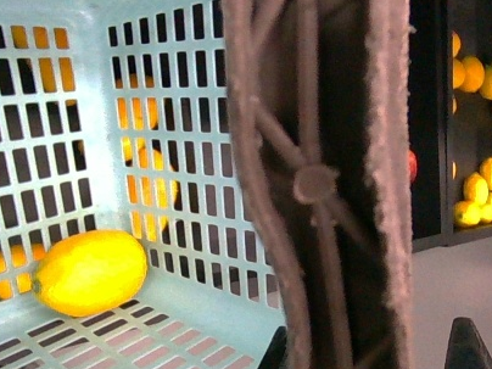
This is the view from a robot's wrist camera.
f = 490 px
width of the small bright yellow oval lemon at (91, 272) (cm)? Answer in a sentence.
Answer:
From the image, the width of the small bright yellow oval lemon at (91, 272) is estimated at 7.3 cm.
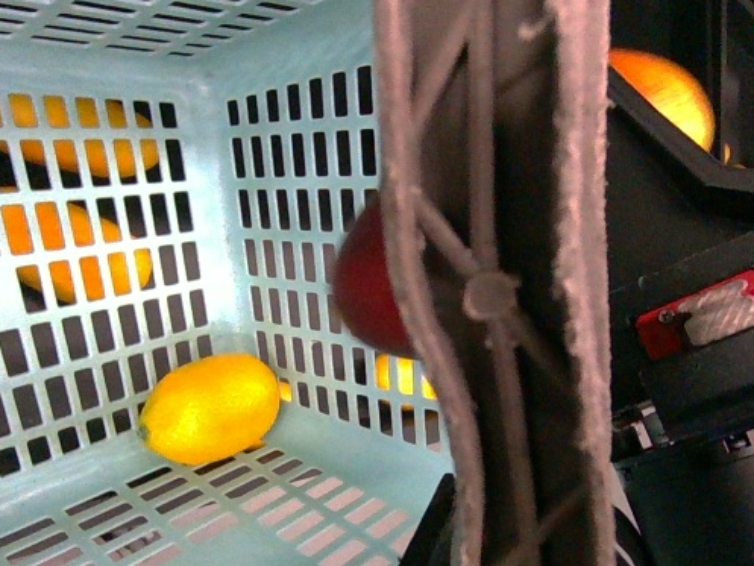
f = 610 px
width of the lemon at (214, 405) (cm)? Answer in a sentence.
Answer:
From the image, the width of the lemon at (214, 405) is estimated at 5.4 cm.
